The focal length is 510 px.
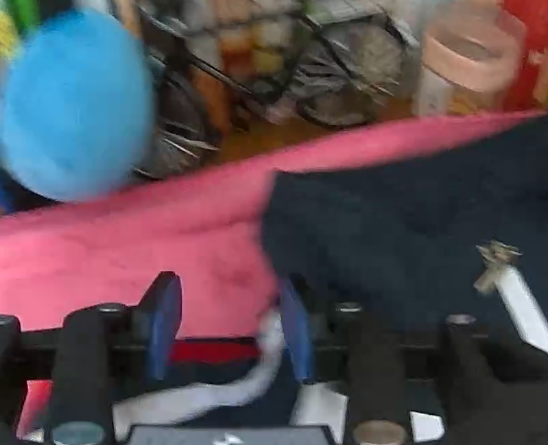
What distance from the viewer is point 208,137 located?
23.9 cm

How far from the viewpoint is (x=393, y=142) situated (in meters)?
0.23

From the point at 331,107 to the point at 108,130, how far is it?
0.389 ft

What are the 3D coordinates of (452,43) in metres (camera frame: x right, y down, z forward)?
(0.093, -0.090, 0.241)

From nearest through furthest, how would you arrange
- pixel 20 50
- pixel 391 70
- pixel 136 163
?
pixel 20 50 → pixel 136 163 → pixel 391 70

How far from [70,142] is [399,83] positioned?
16.9cm

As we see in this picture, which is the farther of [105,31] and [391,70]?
[391,70]

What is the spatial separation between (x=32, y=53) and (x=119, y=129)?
0.149 feet

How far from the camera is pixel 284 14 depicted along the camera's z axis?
226mm

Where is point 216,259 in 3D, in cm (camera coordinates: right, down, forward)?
(-2.2, 1.5, 20.0)

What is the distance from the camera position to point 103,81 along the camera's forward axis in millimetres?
179

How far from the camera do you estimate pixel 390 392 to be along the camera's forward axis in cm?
7.5

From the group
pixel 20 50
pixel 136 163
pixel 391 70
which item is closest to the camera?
pixel 20 50

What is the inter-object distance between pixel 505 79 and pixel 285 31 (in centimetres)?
12.3

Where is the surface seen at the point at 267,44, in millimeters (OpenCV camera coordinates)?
(-3, -84, 233)

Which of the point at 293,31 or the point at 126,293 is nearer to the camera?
the point at 126,293

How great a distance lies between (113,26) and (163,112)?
59 millimetres

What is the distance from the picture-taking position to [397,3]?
23.8cm

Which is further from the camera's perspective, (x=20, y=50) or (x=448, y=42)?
(x=448, y=42)

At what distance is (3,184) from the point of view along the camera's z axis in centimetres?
21.8

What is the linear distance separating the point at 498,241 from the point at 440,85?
108 millimetres

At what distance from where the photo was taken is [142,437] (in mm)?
63

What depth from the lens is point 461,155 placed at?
19.8cm
